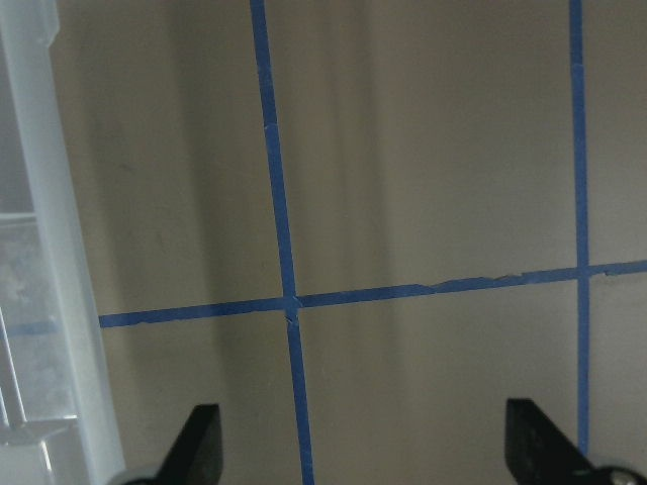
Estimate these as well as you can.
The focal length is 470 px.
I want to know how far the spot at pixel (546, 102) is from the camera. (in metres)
0.359 m
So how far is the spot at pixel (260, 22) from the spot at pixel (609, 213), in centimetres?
30.8 cm
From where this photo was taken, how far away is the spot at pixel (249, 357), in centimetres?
37.8 cm
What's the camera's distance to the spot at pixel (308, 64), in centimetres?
34.5 cm
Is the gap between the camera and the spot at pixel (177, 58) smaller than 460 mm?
yes
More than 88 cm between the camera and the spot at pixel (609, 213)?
no
